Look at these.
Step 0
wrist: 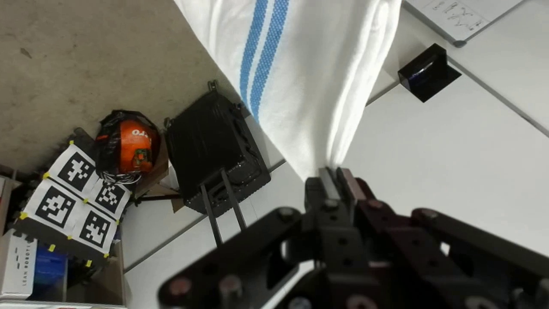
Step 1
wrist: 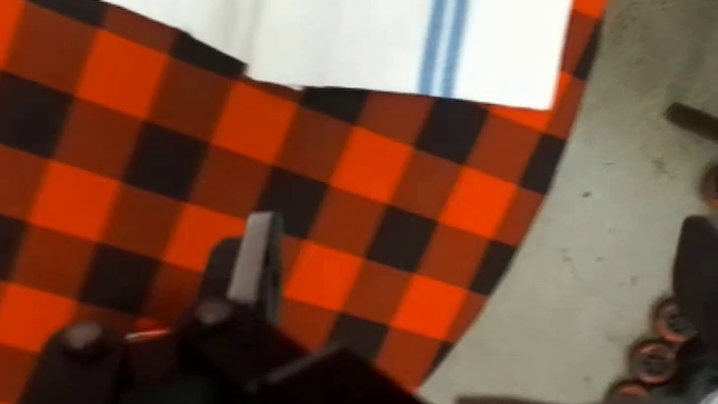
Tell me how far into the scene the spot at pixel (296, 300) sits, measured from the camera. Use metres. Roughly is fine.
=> 0.5
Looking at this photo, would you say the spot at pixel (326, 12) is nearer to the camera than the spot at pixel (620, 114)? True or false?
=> True.
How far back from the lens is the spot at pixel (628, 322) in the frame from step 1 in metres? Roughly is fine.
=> 1.3
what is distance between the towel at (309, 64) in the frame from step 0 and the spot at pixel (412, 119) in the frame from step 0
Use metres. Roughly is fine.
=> 1.4
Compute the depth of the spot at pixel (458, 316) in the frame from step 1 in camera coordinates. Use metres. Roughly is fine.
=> 0.5
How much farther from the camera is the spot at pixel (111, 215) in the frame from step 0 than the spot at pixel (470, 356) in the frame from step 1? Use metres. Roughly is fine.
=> 0.3
